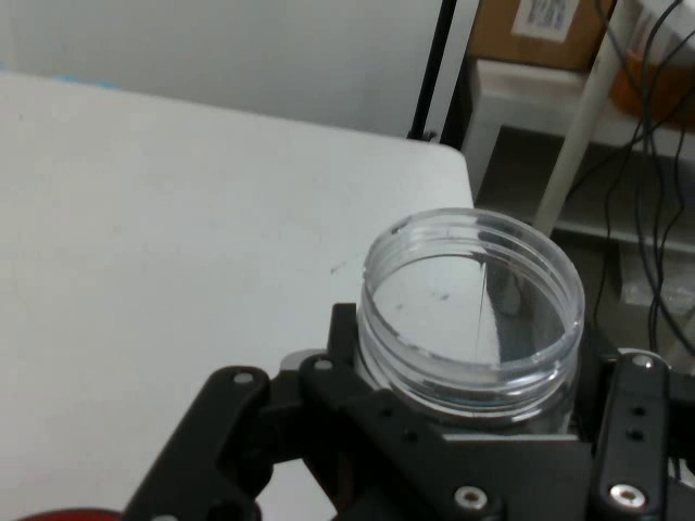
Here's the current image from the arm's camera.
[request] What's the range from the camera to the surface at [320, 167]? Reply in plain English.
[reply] The camera depth at the surface at [320, 167] is 2.4 feet.
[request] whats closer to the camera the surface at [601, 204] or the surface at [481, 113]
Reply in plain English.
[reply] In this photo, of the surface at [601, 204] and the surface at [481, 113], the one closer to the camera is the surface at [481, 113].
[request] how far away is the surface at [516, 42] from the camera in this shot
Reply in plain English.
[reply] From where the picture was taken, the surface at [516, 42] is about 4.2 feet away.
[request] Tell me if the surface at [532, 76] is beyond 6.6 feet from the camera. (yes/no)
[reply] no
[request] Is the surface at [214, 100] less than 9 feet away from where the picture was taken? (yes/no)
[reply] yes
